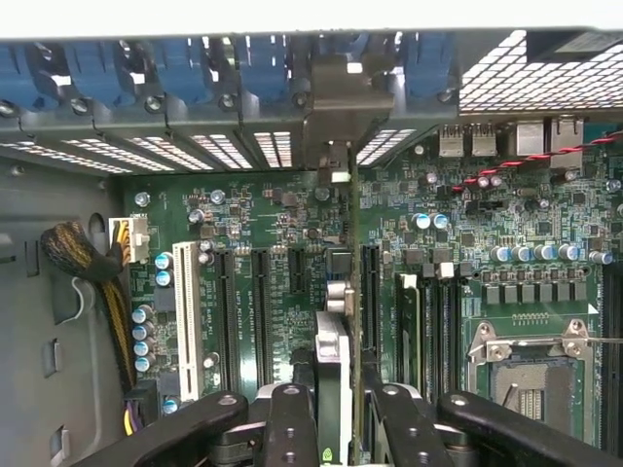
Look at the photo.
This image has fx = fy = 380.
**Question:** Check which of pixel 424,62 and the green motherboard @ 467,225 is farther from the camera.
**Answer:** The green motherboard @ 467,225.

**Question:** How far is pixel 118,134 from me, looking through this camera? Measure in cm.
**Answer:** Approximately 11.5 cm.

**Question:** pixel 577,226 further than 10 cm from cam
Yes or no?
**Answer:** Yes.

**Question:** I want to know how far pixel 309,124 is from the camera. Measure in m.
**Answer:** Approximately 0.111 m.

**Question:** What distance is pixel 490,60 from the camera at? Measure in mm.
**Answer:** Approximately 118 mm.

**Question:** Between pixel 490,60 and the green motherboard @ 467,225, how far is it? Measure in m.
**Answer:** Approximately 0.118 m.

